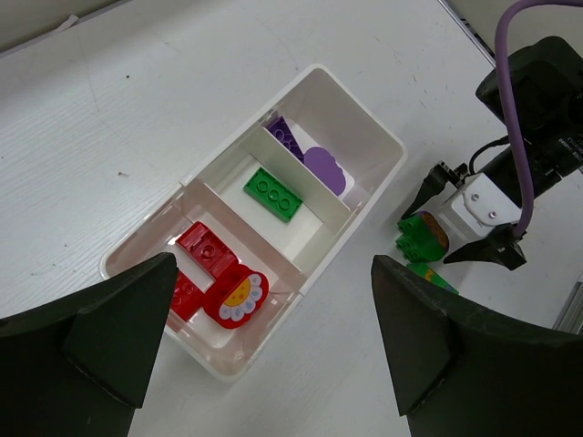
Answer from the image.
Forward distance along the gripper's pointing direction, fingertips to the green brick @ (274,193)? Measure in inches. Reply in plain English.
The gripper's remaining advance to be level with the green brick @ (274,193) is 8.0in.
